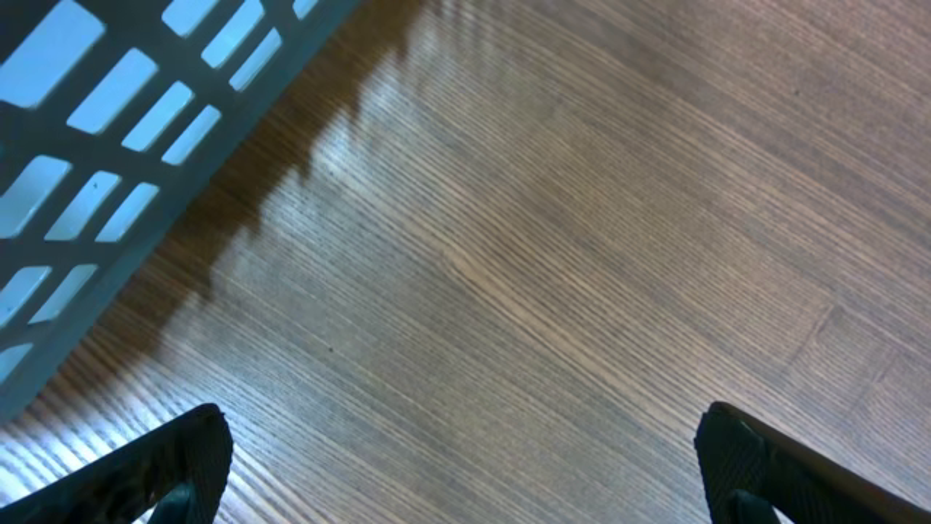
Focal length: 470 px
In the gripper's forward direction, the gap from the tips to the grey basket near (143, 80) measures 78 millimetres.
I need to move sideways to line up with the grey basket, and the move is 96 millimetres to the left.
